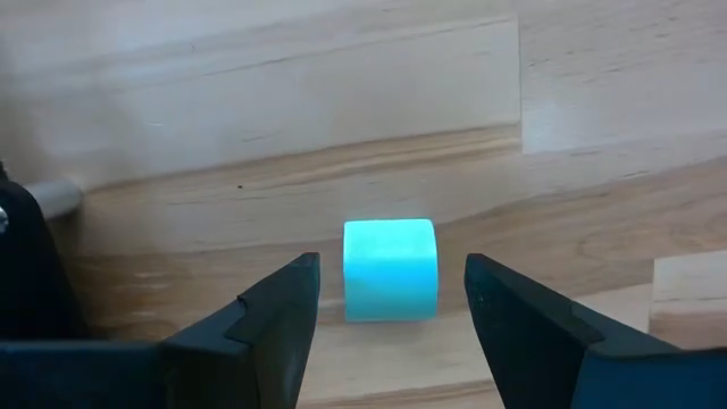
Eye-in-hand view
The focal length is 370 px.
distance from camera to the teal cube - 11 centimeters
